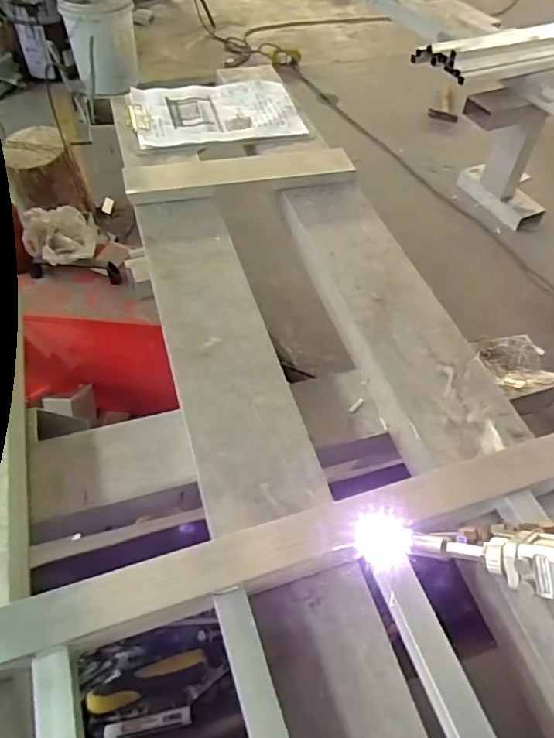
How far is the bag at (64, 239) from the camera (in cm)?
114.6
